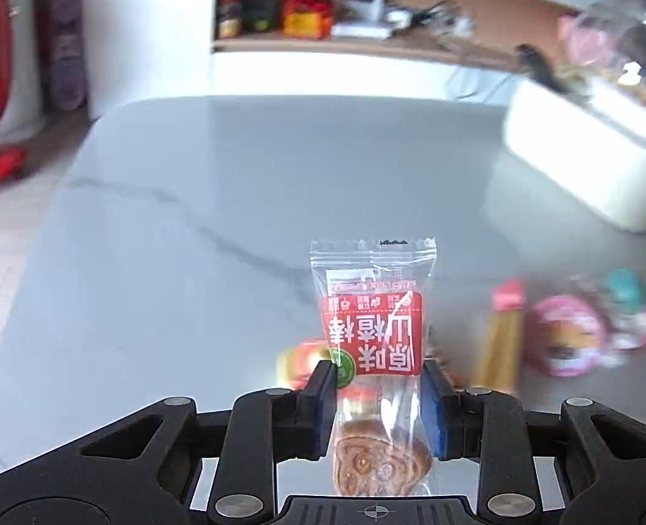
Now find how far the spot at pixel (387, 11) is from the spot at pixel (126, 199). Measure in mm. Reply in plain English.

Straight-line distance, the spot at pixel (126, 199) to the spot at pixel (387, 11): 1586 millimetres.

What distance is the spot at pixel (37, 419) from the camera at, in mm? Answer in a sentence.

From the look of it, the spot at pixel (37, 419) is 207 millimetres from the camera.

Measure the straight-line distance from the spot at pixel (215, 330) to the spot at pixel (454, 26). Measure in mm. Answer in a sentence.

The spot at pixel (215, 330) and the spot at pixel (454, 26) sit about 1796 millimetres from each other.

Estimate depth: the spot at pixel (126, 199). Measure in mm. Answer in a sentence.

The distance from the camera to the spot at pixel (126, 199) comes out to 360 millimetres.

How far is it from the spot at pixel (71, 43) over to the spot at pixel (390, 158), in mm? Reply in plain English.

Straight-line distance, the spot at pixel (71, 43) to the spot at pixel (390, 158): 1402 millimetres.

